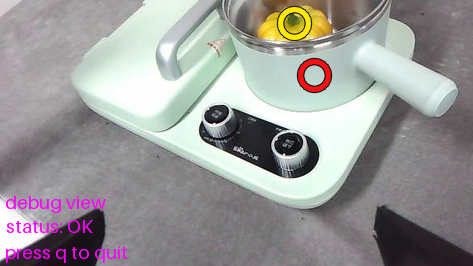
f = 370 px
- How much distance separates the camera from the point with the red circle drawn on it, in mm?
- Approximately 331 mm.
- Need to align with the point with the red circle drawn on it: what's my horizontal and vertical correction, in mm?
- 68 mm right and 0 mm up to line up with the point with the red circle drawn on it.
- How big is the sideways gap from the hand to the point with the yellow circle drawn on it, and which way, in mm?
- Best guess: 57 mm right.
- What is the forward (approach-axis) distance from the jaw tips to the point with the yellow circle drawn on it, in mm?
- The point with the yellow circle drawn on it: 292 mm.
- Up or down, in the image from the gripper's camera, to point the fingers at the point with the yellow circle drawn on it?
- Shift up.
